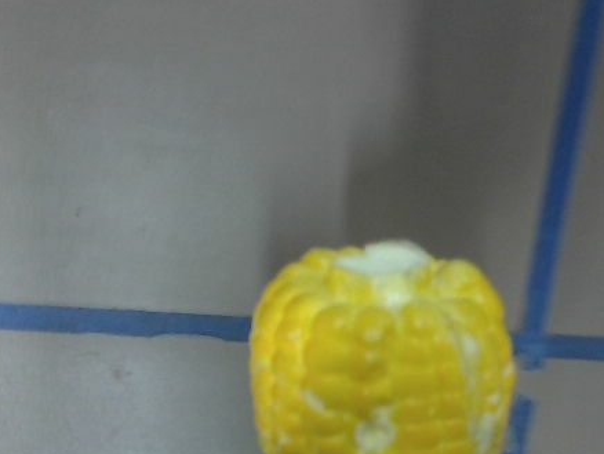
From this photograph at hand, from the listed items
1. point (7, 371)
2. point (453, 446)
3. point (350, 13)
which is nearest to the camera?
point (453, 446)

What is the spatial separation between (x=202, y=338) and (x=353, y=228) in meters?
0.073

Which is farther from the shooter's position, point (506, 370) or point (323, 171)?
point (323, 171)

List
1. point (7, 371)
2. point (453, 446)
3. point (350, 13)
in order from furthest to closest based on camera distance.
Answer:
point (7, 371) > point (350, 13) > point (453, 446)

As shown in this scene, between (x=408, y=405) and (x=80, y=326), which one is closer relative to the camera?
(x=408, y=405)

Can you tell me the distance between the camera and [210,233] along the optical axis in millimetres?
240

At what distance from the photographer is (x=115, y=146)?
233mm

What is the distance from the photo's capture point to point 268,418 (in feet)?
0.415

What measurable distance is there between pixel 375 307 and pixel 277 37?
0.136m

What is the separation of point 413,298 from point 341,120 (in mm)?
123

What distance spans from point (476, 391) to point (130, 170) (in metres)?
0.160

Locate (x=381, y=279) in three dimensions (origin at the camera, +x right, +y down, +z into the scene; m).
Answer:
(0.016, 0.010, 0.127)

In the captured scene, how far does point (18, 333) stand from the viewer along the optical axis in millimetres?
245

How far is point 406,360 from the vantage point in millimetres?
113

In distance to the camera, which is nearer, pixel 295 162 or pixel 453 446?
pixel 453 446

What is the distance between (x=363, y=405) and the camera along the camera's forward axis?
0.112 meters

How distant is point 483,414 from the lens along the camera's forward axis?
11.6 centimetres

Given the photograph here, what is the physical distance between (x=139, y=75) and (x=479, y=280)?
0.485 ft

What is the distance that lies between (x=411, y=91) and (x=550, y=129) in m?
0.054

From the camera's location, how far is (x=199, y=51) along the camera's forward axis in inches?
8.96

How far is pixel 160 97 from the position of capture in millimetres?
230

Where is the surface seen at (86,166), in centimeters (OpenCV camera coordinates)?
(-7.7, -2.2, 23.4)

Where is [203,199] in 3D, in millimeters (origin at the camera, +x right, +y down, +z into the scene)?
(-36, -10, 237)
